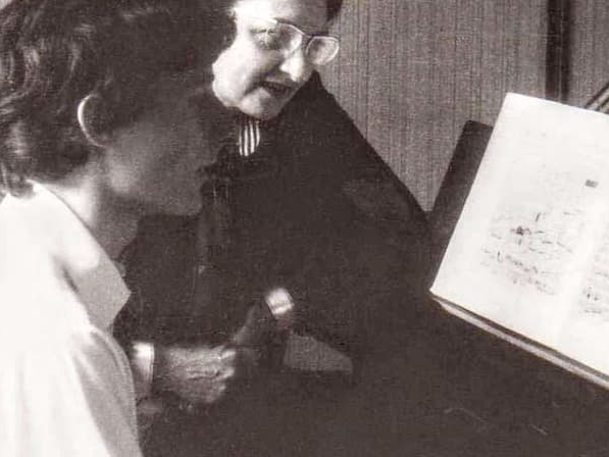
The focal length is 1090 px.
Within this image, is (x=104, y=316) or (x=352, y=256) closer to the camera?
(x=104, y=316)

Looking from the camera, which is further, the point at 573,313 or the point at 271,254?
the point at 271,254

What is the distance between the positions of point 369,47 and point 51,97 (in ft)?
3.64

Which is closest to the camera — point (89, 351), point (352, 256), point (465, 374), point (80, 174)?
point (89, 351)

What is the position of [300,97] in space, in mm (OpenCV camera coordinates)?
(-7, -221, 1831)

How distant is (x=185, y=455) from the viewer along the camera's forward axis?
54.1 inches

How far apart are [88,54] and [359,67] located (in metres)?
1.08

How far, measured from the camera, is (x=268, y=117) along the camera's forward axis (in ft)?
5.87

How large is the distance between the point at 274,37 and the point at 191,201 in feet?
2.20

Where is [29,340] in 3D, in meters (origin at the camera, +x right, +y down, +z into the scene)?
(-0.22, 0.09, 0.92)

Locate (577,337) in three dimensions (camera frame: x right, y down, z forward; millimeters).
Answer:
(278, 111, 1093)

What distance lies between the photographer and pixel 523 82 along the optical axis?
7.37ft

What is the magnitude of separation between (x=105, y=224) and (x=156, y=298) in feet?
1.97

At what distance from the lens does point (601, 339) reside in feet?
3.48

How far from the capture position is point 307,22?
5.86 ft

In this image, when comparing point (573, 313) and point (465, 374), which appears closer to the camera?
point (573, 313)

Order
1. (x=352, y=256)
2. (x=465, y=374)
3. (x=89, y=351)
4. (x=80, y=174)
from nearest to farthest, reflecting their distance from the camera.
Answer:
(x=89, y=351) → (x=80, y=174) → (x=465, y=374) → (x=352, y=256)

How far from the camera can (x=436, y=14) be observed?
2.15 metres

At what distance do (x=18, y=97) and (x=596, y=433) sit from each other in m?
0.67

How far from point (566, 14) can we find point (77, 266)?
1514 mm

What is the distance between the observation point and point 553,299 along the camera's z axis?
1.14 metres

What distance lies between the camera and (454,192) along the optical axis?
4.52ft

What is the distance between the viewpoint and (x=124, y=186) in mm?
1101
